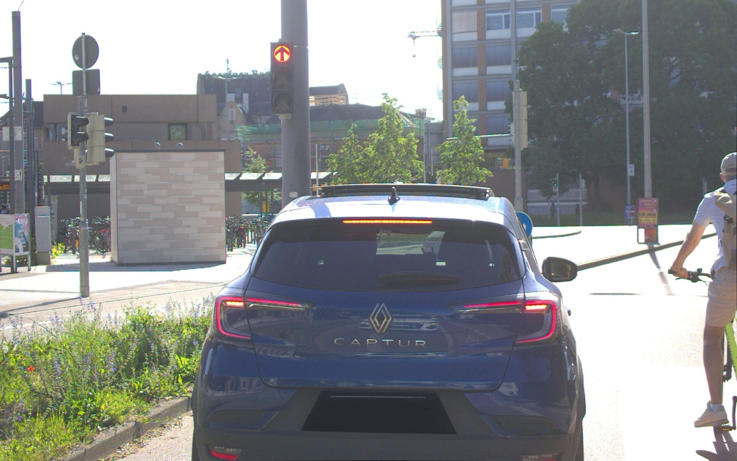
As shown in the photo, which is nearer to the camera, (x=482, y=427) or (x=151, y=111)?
(x=482, y=427)

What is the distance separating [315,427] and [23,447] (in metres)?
2.17

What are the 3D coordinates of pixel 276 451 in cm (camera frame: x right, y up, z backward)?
(-38, -95, -558)

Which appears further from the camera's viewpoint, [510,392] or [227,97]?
[227,97]

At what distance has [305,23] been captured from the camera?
49.0ft

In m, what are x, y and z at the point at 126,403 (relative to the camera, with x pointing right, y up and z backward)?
(-1.52, -1.12, -8.37)

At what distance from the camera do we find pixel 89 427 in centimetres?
785

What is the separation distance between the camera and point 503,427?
554 cm

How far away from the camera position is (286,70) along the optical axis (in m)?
14.7

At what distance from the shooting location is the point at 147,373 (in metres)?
10.1

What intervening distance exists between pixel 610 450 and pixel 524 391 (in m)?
2.95

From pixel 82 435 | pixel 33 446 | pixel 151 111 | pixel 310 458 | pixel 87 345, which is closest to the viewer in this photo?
pixel 310 458

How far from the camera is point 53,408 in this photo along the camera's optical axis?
28.2 feet

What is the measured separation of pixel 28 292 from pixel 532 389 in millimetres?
19186

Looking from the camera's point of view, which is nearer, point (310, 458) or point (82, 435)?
point (310, 458)

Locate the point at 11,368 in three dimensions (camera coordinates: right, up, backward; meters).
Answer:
(-2.60, -1.04, -9.65)

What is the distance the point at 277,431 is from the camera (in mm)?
5617

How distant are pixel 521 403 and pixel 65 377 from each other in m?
4.97

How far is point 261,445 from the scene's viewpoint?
561 centimetres

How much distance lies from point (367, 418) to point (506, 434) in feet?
2.05

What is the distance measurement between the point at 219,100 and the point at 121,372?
62068 mm

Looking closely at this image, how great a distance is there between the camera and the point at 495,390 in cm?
549

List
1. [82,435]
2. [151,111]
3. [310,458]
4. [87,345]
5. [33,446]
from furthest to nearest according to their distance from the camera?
[151,111]
[87,345]
[82,435]
[33,446]
[310,458]
